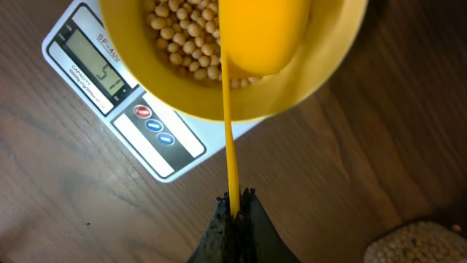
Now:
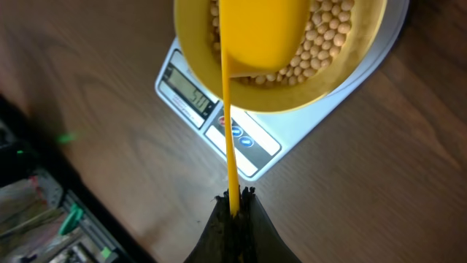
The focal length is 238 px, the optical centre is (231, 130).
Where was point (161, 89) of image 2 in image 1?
[52, 53]
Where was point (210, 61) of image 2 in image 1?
[141, 39]
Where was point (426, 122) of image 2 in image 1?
[335, 141]
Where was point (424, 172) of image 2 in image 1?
[325, 183]
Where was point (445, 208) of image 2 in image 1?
[333, 213]
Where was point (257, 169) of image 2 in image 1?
[173, 170]
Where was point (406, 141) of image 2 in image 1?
[317, 155]
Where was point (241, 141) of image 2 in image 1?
[160, 137]
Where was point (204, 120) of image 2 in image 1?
[114, 105]
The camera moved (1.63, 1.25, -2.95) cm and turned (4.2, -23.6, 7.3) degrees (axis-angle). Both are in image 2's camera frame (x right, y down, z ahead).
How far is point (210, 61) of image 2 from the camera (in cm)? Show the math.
Same point in image 1: (141, 39)
Lens distortion: small
Corrected for the turn = (141, 39) rotated by (-4.2, 23.6, -7.3) degrees = (235, 69)
Parallax in x = 235 - 210 = 25 px
Pixels from centre = 235 - 231 = 4 px
Depth = (focal length · move right - pixels from centre · move ahead) / parallax = (238 · 1.63 - 4 · (-2.95)) / 25 = (387.94 - (-11.8)) / 25 = 399.74 / 25 = 16.0 cm
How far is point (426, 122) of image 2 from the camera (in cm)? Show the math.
Same point in image 1: (335, 141)
Lens distortion: small
Corrected for the turn = (335, 141) rotated by (-4.2, 23.6, -7.3) degrees = (491, 140)
Parallax in x = 491 - 426 = 65 px
Pixels from centre = 491 - 231 = 260 px
Depth = (focal length · move right - pixels from centre · move ahead) / parallax = (238 · 1.63 - 260 · (-2.95)) / 65 = (387.94 - (-767)) / 65 = 1154.94 / 65 = 17.8 cm
